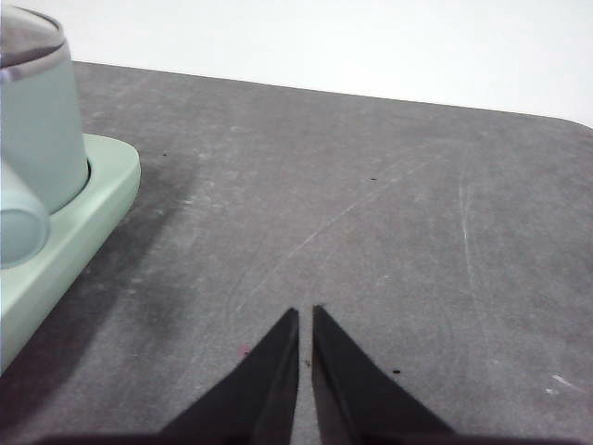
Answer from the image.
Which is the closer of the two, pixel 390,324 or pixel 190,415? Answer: Pixel 190,415.
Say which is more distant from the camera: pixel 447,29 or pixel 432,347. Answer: Pixel 447,29.
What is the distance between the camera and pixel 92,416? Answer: 206 millimeters.
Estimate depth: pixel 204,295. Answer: 282 millimeters.
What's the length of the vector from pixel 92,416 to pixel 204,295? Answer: 96 millimeters.
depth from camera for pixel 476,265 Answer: 342 millimeters.
